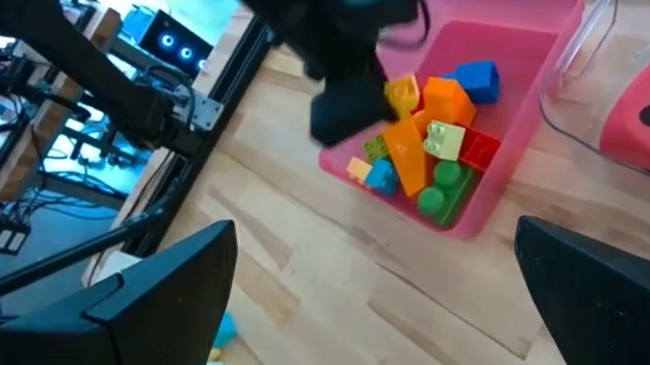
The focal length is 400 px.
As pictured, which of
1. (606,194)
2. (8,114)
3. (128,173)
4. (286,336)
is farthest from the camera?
(128,173)

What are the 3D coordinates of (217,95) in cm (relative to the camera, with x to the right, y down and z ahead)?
(-19.2, -15.7, 73.3)

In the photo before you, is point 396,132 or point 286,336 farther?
point 286,336

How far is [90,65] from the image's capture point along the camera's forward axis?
1.613ft

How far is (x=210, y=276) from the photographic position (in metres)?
0.090

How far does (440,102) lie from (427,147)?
45 millimetres

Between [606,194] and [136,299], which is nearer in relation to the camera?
[136,299]

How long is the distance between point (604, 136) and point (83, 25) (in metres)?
1.671

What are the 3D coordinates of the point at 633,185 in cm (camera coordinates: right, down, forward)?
(25.5, 0.3, 31.4)

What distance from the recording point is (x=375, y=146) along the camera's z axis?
1.474 feet

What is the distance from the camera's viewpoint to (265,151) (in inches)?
24.52

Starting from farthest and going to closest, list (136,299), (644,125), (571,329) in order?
(644,125), (571,329), (136,299)

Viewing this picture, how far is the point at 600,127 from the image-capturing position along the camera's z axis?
344mm

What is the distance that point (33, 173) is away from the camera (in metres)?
1.472

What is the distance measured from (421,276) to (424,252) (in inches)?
0.99

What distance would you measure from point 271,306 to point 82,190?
56.80 inches

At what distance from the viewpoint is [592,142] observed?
34.3 cm

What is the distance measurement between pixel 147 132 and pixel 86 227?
4.377 ft

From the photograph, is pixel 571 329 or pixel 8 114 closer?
pixel 571 329

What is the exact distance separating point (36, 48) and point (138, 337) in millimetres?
478

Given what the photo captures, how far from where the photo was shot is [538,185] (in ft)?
1.181

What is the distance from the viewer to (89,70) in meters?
0.491

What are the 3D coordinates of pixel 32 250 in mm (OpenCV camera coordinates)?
(-1099, 257, 1573)
